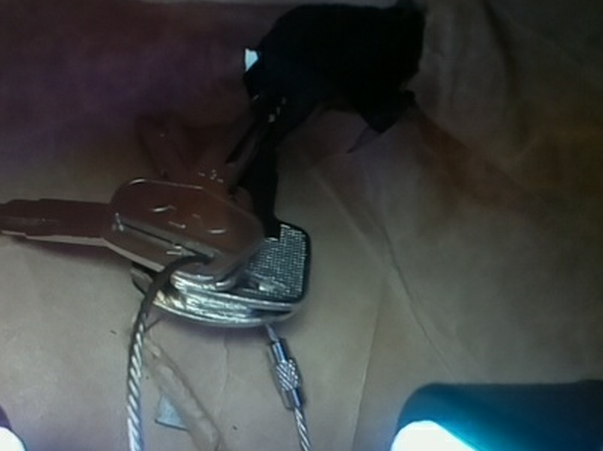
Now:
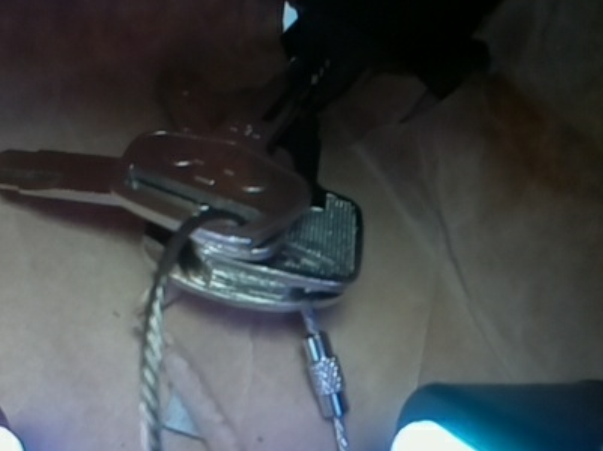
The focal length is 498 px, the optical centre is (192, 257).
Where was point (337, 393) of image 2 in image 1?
[295, 388]
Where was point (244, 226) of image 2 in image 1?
[209, 264]
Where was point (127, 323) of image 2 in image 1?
[122, 340]
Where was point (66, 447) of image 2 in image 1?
[80, 442]
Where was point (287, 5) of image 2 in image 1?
[248, 50]
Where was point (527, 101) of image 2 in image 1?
[450, 136]
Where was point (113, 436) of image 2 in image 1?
[116, 432]
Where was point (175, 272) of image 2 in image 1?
[157, 299]
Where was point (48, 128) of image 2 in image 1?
[46, 174]
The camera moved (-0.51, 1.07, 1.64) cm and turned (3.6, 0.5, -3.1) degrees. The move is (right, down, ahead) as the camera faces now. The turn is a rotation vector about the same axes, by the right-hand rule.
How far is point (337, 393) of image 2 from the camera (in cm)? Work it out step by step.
Same point in image 1: (295, 388)
Lens distortion: small
Corrected for the turn = (295, 388) rotated by (-3.6, -0.5, 3.1) degrees = (284, 427)
Parallax in x = 284 − 337 = -53 px
Pixels from centre = 284 − 192 = 92 px
Depth = (focal length × move right − pixels from centre × move ahead) / parallax = (498 × (-0.51) − 92 × 1.64) / (-53) = (-253.98 − 150.88) / (-53) = -404.86 / (-53) = 7.6 cm
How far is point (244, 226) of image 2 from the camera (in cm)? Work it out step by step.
Same point in image 1: (209, 264)
Lens distortion: small
Corrected for the turn = (209, 264) rotated by (-3.6, -0.5, 3.1) degrees = (203, 296)
Parallax in y = 296 − 226 = 70 px
Pixels from centre = 296 − 257 = 39 px
Depth = (focal length × move down − pixels from centre × move ahead) / parallax = (498 × 1.07 − 39 × 1.64) / 70 = (532.86 − 63.96) / 70 = 468.9 / 70 = 6.7 cm
